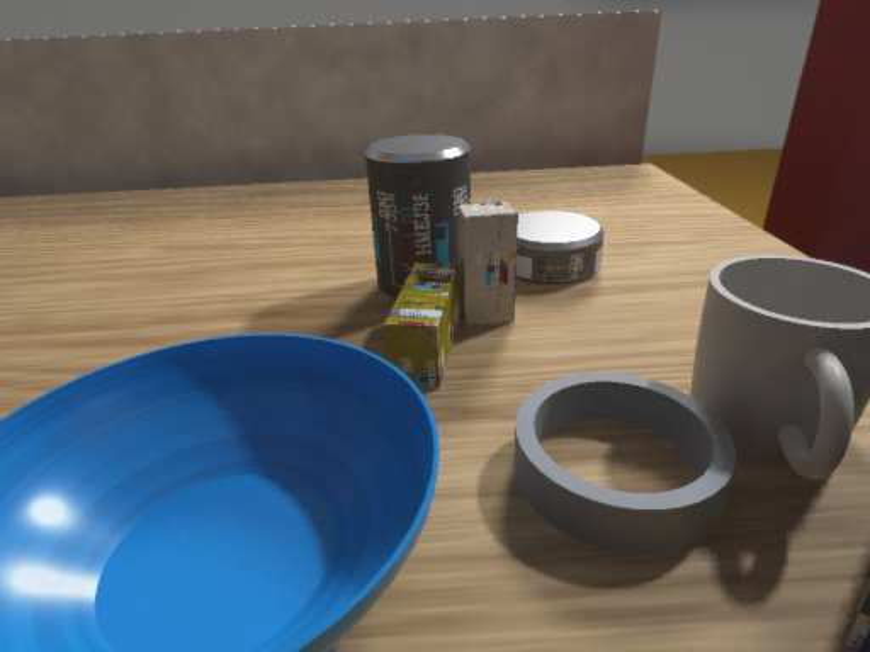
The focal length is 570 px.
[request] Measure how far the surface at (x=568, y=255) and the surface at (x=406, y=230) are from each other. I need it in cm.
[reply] 12.6
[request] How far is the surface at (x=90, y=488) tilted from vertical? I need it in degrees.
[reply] 50
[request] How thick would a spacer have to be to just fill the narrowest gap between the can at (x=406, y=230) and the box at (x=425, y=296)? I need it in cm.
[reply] 1.2
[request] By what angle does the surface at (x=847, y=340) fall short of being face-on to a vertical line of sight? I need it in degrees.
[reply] 90
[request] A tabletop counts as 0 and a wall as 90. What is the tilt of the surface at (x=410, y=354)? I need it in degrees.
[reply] 90
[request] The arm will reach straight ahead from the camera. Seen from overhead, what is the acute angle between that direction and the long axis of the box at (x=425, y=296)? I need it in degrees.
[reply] 11
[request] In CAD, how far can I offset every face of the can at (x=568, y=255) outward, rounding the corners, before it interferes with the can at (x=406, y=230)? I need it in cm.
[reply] 2.9
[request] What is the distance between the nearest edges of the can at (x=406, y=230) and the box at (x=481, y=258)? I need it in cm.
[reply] 1.4
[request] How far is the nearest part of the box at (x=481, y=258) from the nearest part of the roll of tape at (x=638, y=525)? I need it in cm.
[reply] 10.4
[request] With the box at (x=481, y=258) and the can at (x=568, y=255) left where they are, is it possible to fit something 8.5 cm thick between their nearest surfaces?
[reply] Nope.
